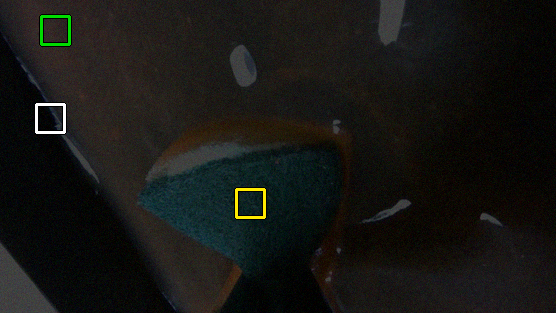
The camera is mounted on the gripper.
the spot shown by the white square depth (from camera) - 12.6 cm
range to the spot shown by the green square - 10.5 cm
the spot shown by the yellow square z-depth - 7.7 cm
